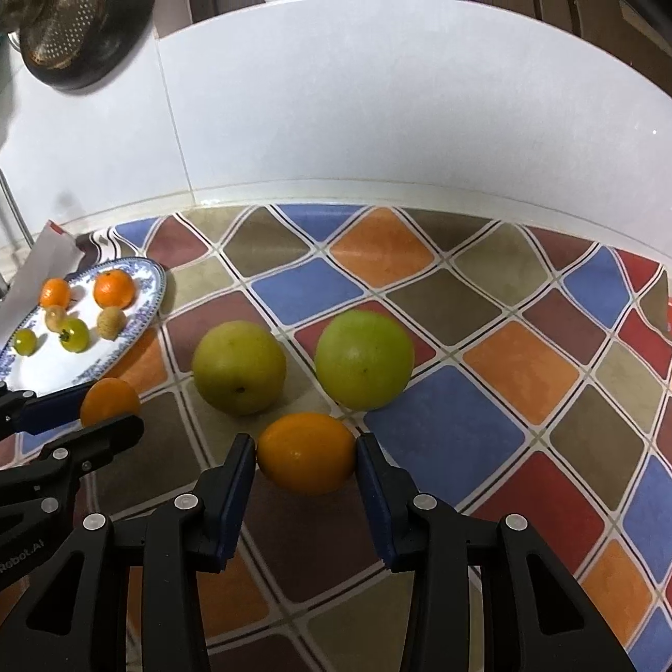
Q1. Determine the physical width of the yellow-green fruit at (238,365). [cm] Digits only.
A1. 4.7

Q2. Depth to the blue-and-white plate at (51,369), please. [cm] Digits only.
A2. 21.7

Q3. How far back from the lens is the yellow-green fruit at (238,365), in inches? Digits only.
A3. 5.7

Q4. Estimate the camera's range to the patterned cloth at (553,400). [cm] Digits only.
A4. 15.0

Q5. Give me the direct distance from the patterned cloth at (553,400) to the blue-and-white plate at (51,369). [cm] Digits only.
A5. 38.3

